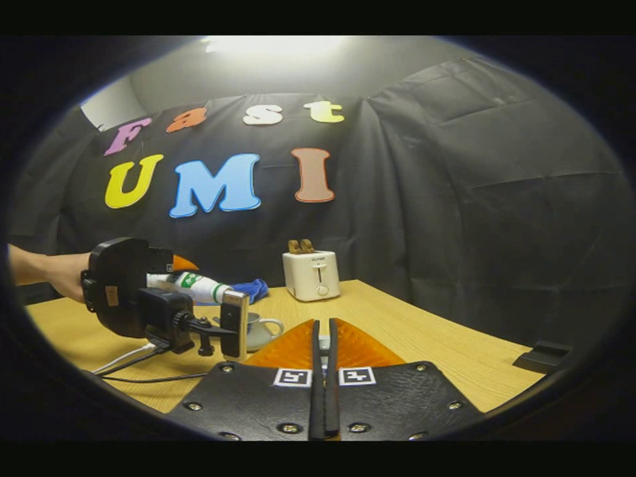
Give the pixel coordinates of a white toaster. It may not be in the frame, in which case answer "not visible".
[311, 273]
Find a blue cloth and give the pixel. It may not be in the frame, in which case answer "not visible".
[251, 288]
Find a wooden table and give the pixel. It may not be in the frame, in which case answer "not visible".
[415, 330]
